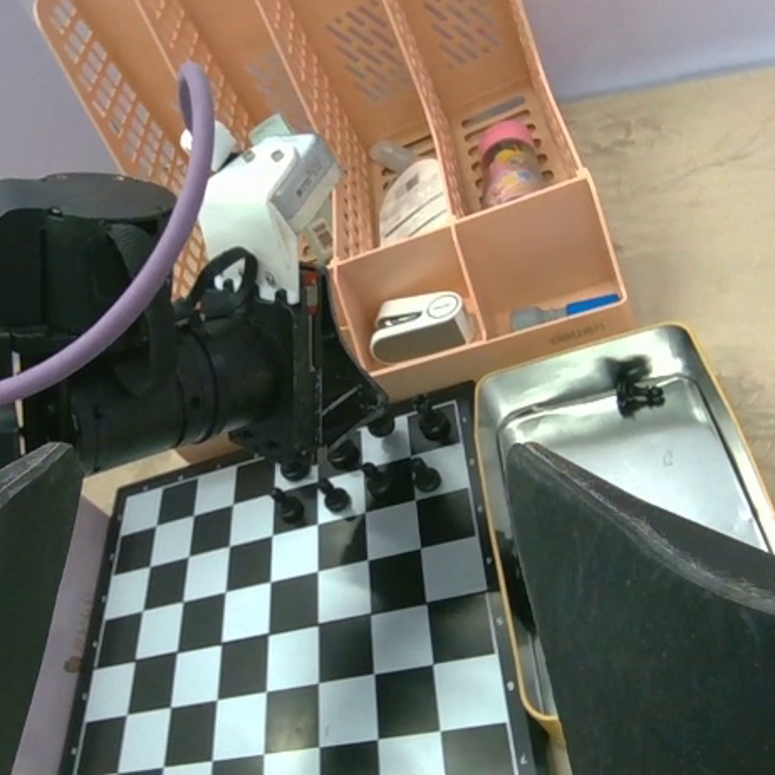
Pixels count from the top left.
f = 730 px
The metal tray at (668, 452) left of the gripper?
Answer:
nope
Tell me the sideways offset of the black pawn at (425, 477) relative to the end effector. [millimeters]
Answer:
right 75 millimeters
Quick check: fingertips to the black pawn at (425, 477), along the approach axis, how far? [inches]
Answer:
5.6 inches
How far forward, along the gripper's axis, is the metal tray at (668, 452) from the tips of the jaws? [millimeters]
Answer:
131 millimeters
